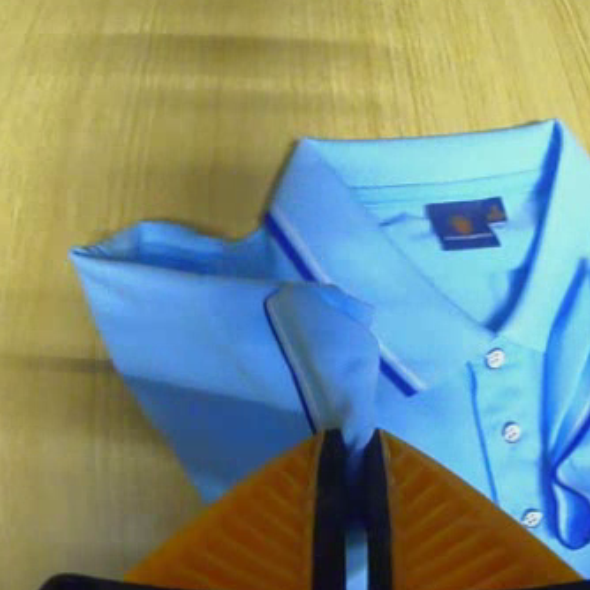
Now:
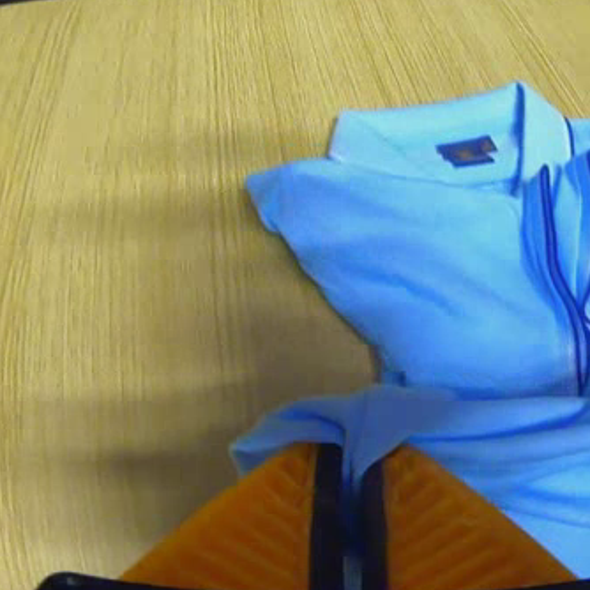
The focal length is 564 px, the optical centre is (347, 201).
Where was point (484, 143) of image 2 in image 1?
[492, 210]
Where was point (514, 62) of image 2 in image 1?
[555, 77]
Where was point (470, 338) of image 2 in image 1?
hidden
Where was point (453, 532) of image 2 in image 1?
on the gripper
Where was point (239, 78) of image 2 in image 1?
[179, 58]
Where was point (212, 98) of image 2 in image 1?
[136, 85]
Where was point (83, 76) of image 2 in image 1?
out of view
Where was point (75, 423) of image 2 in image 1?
out of view
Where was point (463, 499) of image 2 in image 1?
on the gripper
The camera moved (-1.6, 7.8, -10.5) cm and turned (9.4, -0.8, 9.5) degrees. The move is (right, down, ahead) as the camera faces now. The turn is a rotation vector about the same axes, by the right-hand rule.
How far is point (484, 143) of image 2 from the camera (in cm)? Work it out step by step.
Same point in image 1: (492, 210)
Lens distortion: too large to triangulate
Depth by eye ≈ 37.1 cm
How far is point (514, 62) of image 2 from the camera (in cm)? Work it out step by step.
Same point in image 1: (555, 77)
Lens distortion: too large to triangulate
Depth by eye ≈ 44.5 cm
